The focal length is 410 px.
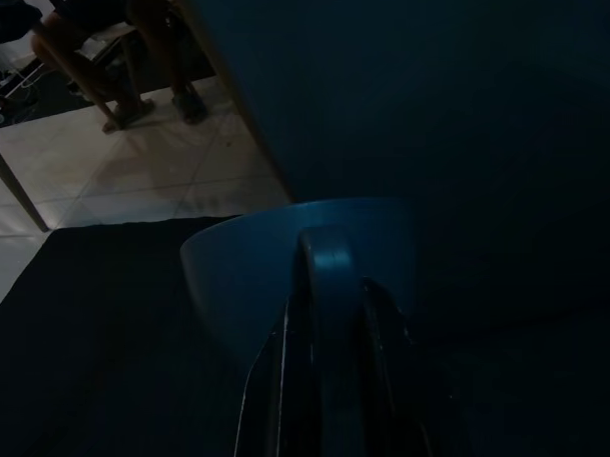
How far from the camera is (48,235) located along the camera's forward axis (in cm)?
145.0

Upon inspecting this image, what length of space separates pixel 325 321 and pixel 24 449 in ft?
3.736

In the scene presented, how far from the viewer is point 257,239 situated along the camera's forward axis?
0.117 m

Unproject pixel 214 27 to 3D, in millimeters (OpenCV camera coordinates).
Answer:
(-77, -173, 341)

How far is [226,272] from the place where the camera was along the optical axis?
12.3cm

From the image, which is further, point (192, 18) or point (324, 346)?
point (192, 18)

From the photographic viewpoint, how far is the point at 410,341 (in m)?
0.083

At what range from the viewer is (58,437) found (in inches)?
35.30

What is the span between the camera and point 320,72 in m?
0.372

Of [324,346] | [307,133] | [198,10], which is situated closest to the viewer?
[324,346]

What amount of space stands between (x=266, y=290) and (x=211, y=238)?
2.6cm

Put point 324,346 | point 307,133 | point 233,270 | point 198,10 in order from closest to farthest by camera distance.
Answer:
point 324,346
point 233,270
point 198,10
point 307,133

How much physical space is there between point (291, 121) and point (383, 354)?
0.358 metres

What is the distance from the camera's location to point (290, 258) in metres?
0.112

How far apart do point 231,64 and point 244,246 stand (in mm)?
299

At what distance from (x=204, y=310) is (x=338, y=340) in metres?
0.057

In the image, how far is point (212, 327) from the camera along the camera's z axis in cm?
13.2

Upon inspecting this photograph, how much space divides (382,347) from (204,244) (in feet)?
0.235

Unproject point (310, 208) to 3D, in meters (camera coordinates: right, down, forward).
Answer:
(0.001, -0.006, 0.117)

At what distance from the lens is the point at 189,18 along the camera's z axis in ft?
1.129

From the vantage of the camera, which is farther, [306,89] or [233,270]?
[306,89]

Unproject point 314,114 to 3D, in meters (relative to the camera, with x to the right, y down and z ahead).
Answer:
(0.009, -0.115, 0.404)
